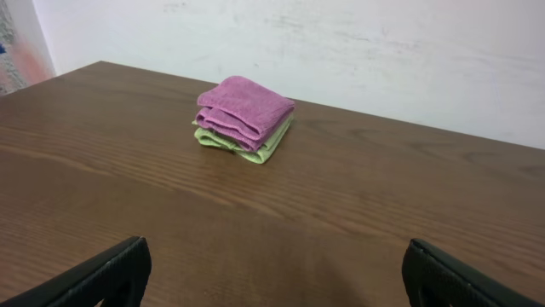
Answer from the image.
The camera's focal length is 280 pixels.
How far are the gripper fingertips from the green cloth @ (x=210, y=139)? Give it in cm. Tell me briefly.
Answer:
Looks like 33.6 centimetres.
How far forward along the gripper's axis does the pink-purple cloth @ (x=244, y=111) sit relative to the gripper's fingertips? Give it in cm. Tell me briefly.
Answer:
Estimated 30.2 centimetres.
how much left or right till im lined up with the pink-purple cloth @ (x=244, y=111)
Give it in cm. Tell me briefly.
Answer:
I'd say 4.2 centimetres to the left.
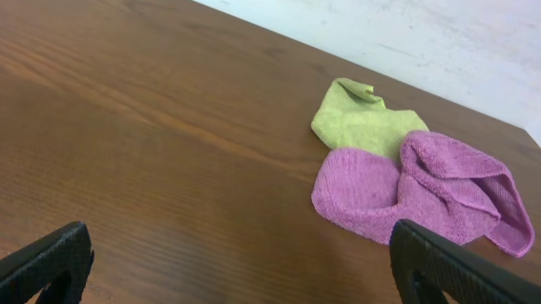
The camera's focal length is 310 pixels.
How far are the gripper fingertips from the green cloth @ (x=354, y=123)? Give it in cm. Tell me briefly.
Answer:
Looks like 32.9 centimetres.
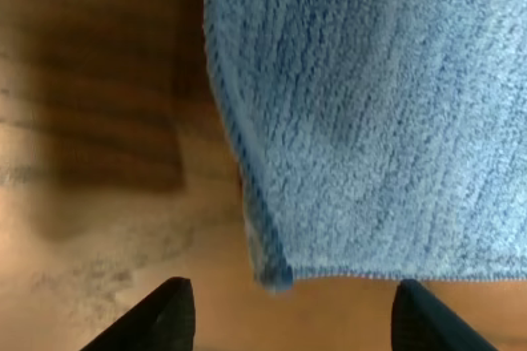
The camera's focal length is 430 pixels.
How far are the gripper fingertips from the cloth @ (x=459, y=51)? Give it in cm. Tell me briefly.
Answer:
Looks like 9.0 centimetres.
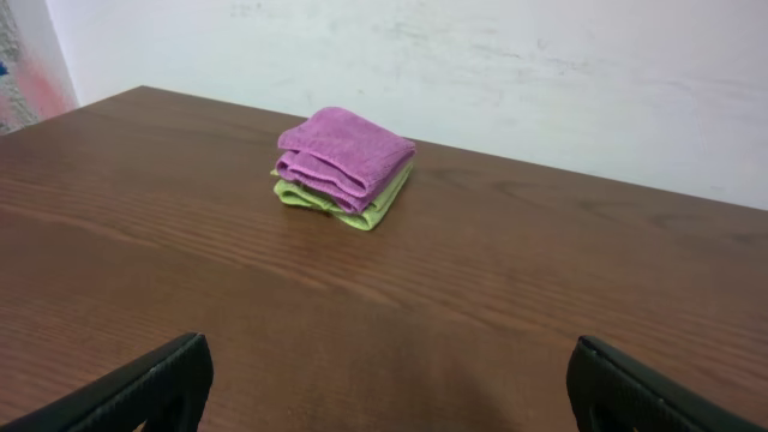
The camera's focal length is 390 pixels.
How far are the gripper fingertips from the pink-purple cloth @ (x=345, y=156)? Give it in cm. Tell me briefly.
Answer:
Looks like 30.8 centimetres.
